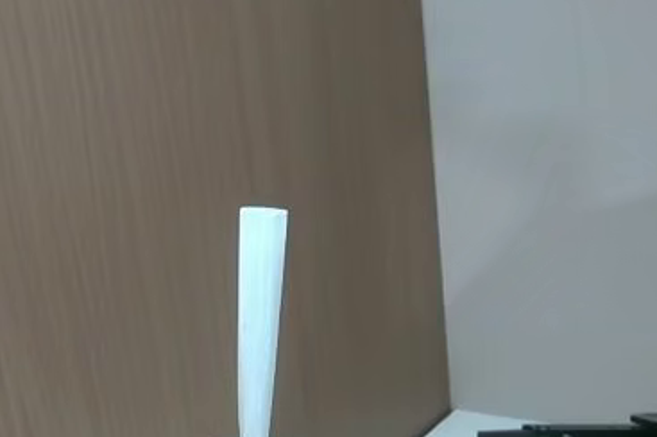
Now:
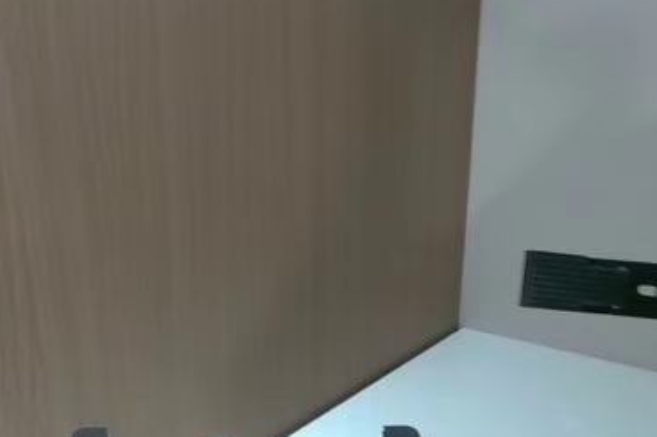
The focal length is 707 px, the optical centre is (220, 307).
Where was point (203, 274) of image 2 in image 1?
[196, 410]
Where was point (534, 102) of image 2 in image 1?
[492, 197]
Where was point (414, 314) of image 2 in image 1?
[405, 406]
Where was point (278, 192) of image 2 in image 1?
hidden
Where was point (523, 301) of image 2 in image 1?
out of view
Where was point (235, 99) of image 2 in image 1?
[210, 244]
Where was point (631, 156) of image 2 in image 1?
[589, 241]
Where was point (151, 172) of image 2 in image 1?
[138, 326]
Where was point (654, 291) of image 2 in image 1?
out of view
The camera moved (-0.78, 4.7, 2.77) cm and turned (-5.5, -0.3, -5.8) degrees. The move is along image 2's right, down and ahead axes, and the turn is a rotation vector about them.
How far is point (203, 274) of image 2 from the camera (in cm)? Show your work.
Match in image 1: (196, 410)
Lens distortion: small
With the camera's turn undone = (196, 410) rotated by (5.5, 0.3, 5.8) degrees = (193, 339)
Disparity in y = 339 - 274 = 65 px
Pixels from centre = 339 - 307 = 32 px
Depth = (focal length · move down - pixels from centre · move ahead) / disparity = (707 · 4.7 - 32 · 2.77) / 65 = (3322.9 - 88.64) / 65 = 3234.26 / 65 = 49.8 cm
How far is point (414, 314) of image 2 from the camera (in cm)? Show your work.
Match in image 1: (405, 406)
Lens distortion: small
With the camera's turn undone = (405, 406) rotated by (5.5, 0.3, 5.8) degrees = (400, 356)
Disparity in y = 356 - 314 = 42 px
Pixels from centre = 356 - 307 = 49 px
Depth = (focal length · move down - pixels from centre · move ahead) / disparity = (707 · 4.7 - 49 · 2.77) / 42 = (3322.9 - 135.73) / 42 = 3187.17 / 42 = 75.9 cm
